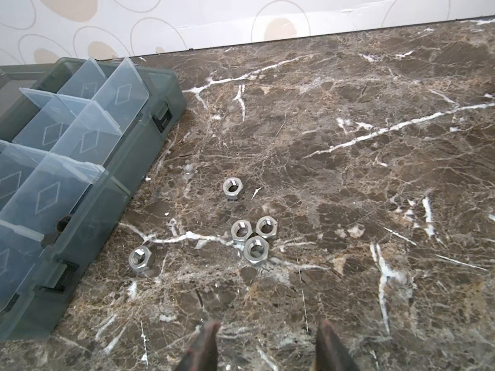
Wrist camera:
aim check on the silver nut at 255,252, tolerance 5 cm
Write 1 for yes and 0 for no.
Answer:
0
Based on the wrist camera, what up or down move of the end effector aligns it with the frosted divider at 86,81? Measure in cm.
Answer:
7.8 up
How far does the hex nut at 241,230 sit to either side of the jaws? Measure in cm.
Answer:
2.6 to the left
How far in the gripper's pointing direction does the hex nut at 241,230 lie beyond the fingertips? Measure in cm.
Answer:
14.7
how much left or right till im lined up with the frosted divider at 86,81
Measure in cm.
Answer:
24.4 to the left
